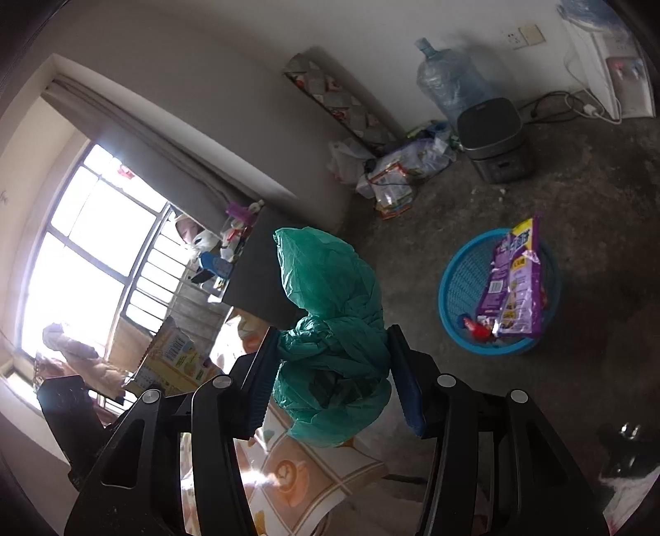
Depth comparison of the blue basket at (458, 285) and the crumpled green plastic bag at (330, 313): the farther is the blue basket.
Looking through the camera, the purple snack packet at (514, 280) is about 0.359 metres away.
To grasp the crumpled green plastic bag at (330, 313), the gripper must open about 0.049 metres.
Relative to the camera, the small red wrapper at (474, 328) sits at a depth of 0.409 metres.
